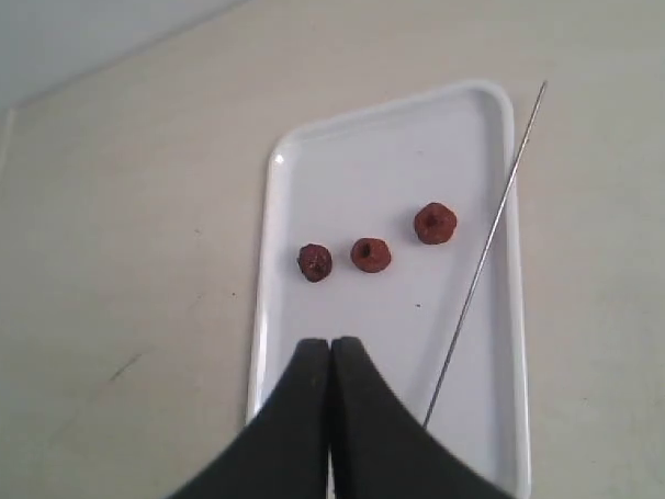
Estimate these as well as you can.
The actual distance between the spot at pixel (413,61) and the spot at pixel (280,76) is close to 132 millimeters.
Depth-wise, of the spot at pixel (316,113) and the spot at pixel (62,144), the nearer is the spot at pixel (316,113).
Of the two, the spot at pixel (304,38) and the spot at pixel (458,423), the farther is the spot at pixel (304,38).
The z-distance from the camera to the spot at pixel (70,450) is 538 millimeters.
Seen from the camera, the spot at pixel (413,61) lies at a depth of 384 millimeters.
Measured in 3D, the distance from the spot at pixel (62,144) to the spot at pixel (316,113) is 409 millimeters.
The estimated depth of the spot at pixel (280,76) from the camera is 464 millimeters.
